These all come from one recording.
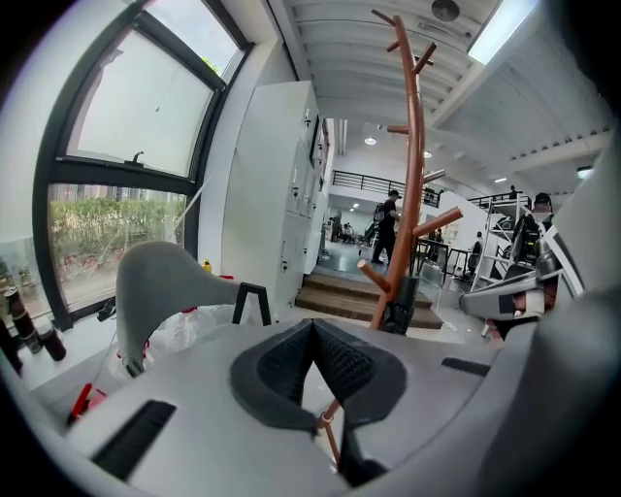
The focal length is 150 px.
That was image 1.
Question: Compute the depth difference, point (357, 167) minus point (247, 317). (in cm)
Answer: Looks like 507.2 cm.

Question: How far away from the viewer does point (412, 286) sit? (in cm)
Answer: Roughly 20.7 cm.

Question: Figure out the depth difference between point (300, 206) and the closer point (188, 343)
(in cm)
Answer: About 60.2 cm.

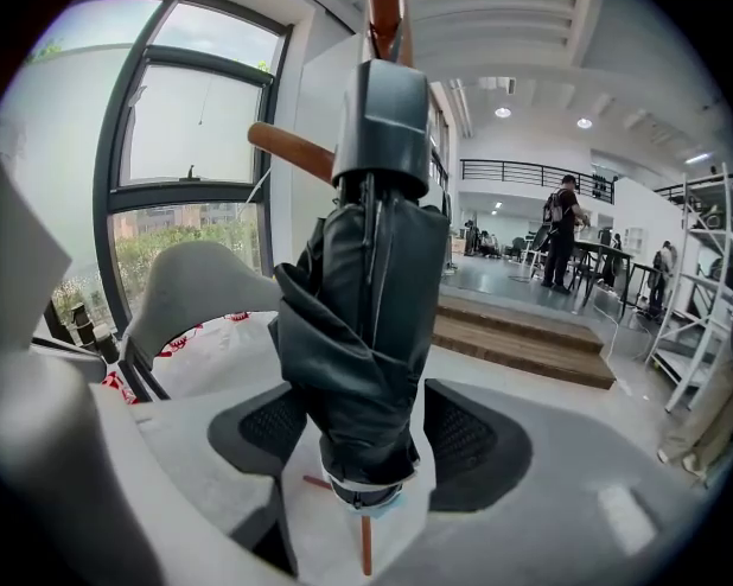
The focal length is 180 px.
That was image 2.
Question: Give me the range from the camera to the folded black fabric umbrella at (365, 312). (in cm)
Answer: It's roughly 6.5 cm from the lens.

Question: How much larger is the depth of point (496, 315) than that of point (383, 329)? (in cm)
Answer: Something like 122.6 cm.

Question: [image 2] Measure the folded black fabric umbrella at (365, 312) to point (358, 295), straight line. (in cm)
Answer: Straight line: 0.7 cm.

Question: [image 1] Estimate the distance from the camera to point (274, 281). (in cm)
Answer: It's 83.3 cm away.

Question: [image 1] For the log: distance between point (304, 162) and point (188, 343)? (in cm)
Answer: It's about 113.7 cm.

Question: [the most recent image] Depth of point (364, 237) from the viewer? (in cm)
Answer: 6.0 cm, roughly.

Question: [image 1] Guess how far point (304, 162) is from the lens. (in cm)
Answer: About 89.4 cm from the camera.

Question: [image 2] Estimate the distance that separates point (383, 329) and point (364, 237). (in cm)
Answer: Around 3.4 cm, point to point.

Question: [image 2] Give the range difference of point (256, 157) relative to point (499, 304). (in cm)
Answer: Estimated -61.3 cm.

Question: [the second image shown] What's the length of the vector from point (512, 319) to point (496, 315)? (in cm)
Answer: The distance is about 13.3 cm.

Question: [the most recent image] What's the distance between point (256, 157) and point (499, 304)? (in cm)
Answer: It's about 222.3 cm.

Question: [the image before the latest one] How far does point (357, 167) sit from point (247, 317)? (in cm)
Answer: Roughly 676.1 cm in a straight line.

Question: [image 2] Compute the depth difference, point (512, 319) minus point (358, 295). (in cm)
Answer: 115.1 cm farther.

